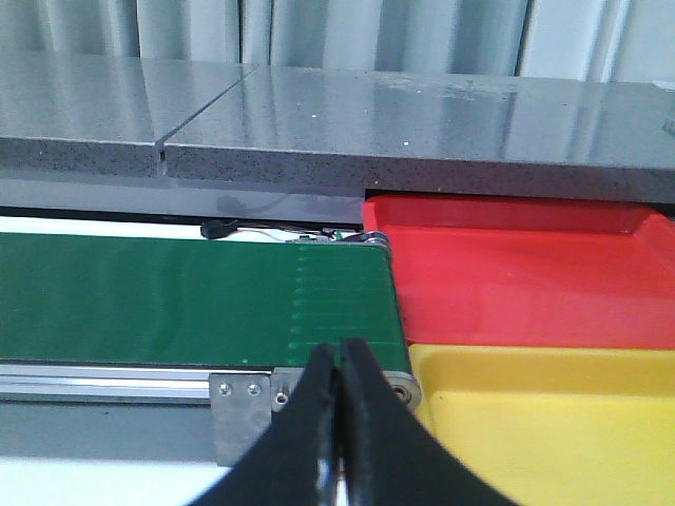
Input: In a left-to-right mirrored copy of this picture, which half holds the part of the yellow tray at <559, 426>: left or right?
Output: Left.
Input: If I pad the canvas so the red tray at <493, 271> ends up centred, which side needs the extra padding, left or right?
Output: Right.
